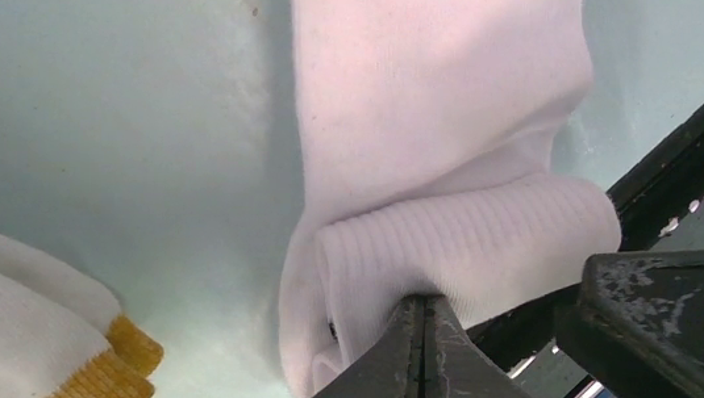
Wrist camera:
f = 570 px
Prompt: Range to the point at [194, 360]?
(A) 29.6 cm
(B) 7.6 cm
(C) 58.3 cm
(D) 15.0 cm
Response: (D) 15.0 cm

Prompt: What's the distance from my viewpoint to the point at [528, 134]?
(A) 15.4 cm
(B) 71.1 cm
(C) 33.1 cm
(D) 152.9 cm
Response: (A) 15.4 cm

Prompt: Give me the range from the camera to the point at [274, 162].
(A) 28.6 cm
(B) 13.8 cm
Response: (B) 13.8 cm

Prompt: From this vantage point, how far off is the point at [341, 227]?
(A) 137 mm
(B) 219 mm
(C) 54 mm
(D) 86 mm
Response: (A) 137 mm

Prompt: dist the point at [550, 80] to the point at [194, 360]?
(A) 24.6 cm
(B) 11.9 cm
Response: (B) 11.9 cm

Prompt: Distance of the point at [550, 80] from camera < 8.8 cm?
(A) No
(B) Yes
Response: (A) No

